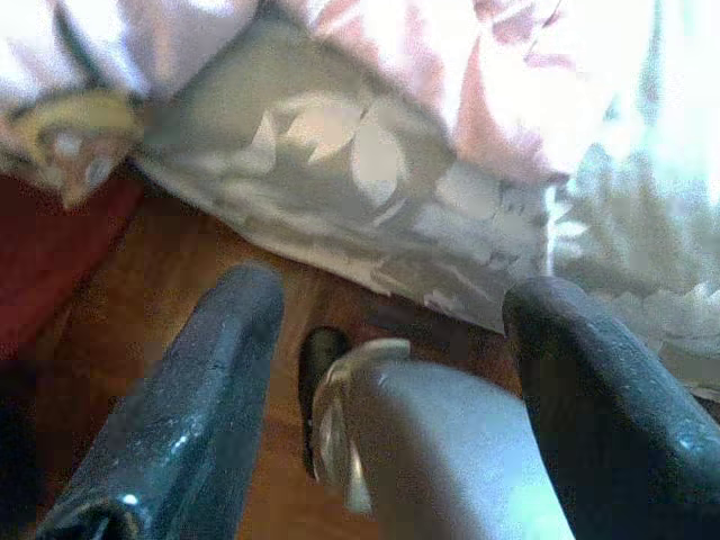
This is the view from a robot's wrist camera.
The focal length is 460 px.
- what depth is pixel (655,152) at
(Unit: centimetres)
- Estimated at 21.6 cm.
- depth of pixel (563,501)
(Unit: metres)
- Somewhere near 0.077 m.
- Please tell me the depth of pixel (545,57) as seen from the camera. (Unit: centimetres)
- It's 18.2 cm away.
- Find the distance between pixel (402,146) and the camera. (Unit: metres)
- Around 0.223 m.
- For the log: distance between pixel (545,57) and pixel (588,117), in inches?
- It comes to 1.2 in.
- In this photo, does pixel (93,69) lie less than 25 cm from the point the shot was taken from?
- yes
